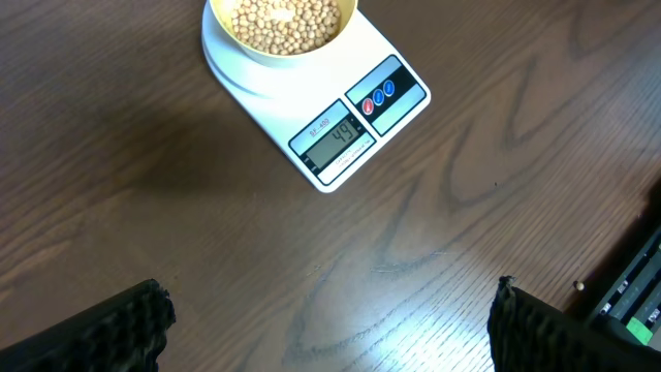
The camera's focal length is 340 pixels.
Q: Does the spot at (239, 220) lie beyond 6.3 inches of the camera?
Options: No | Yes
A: Yes
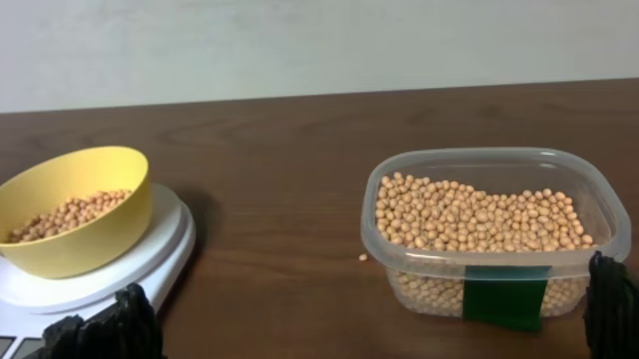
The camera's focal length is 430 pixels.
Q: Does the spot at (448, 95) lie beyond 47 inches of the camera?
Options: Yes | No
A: No
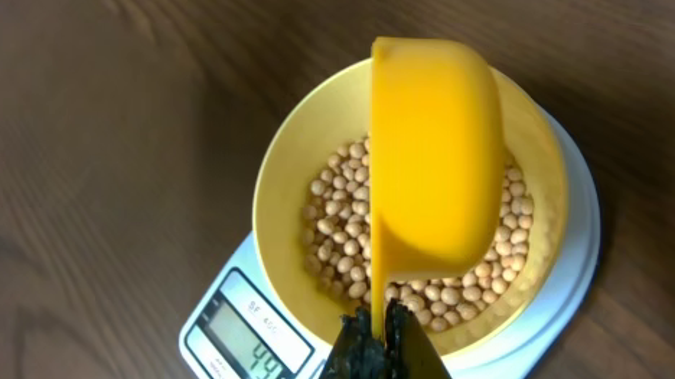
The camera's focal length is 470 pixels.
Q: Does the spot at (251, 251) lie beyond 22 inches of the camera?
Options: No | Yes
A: No
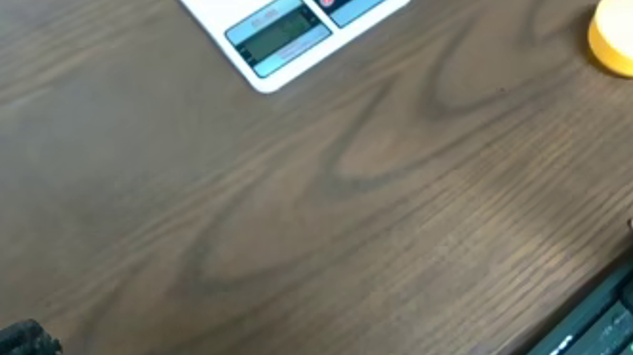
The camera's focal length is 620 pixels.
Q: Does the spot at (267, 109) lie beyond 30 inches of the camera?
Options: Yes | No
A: No
